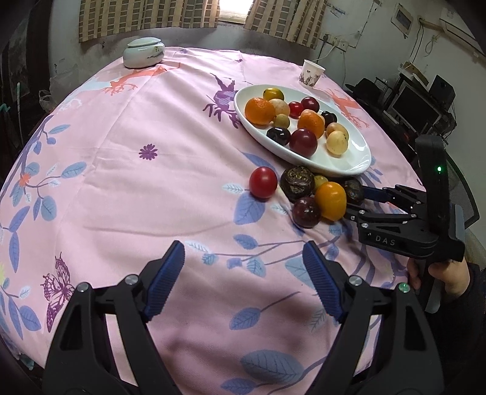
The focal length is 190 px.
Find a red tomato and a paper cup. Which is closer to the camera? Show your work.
Red tomato: pixel (263, 182), depth ≈ 18.5 cm
Paper cup: pixel (313, 73), depth ≈ 45.1 cm
Comparison: 18.5 < 45.1
Closer: red tomato
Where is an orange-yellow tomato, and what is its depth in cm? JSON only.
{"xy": [330, 200], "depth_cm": 18.6}
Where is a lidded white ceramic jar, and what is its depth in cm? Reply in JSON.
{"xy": [143, 52], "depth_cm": 36.4}
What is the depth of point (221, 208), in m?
0.18
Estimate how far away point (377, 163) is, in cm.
31.6
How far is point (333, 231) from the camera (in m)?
0.19
